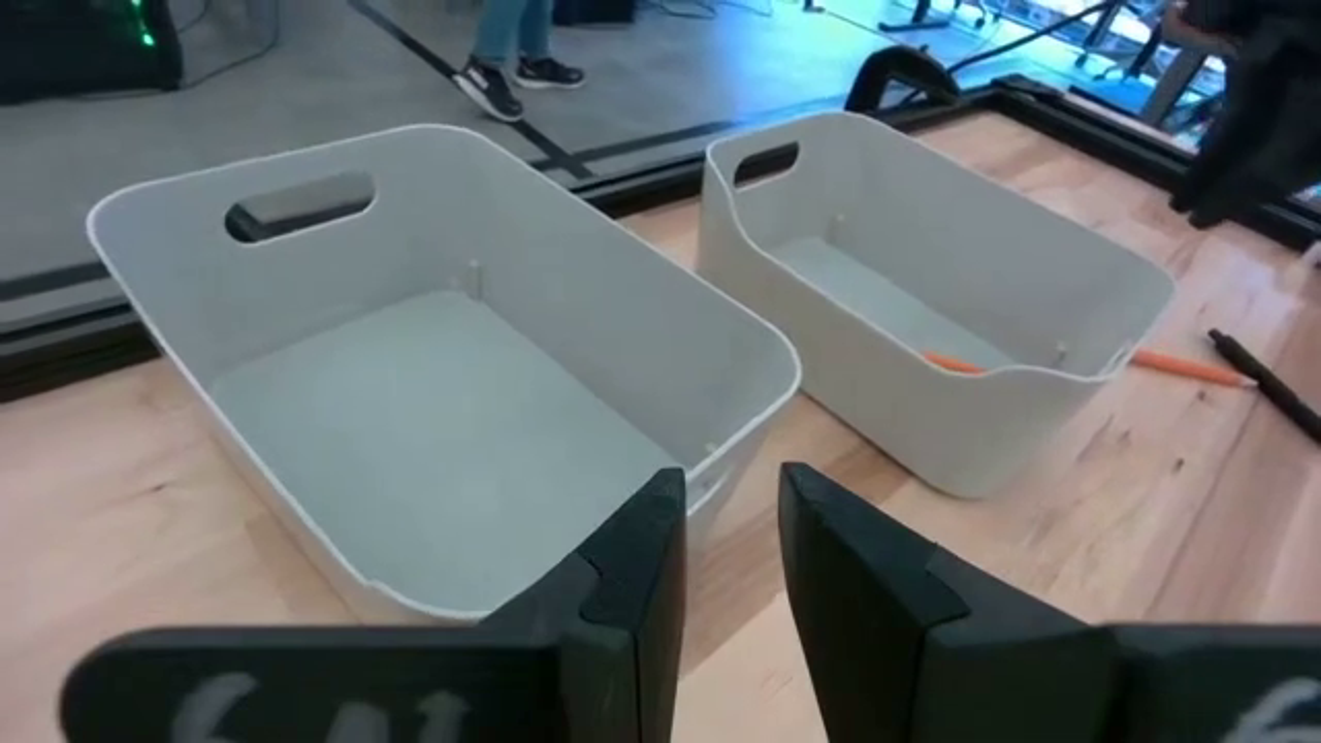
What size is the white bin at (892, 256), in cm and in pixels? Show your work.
Real span ~ 17.7 cm
Opposite edges: (701, 199), (1087, 397)
Apparent span = sqrt((1087 - 701)**2 + (397 - 199)**2) = 434 px
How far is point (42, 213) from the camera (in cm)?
157.7
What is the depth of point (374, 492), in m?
0.240
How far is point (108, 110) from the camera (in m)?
1.909
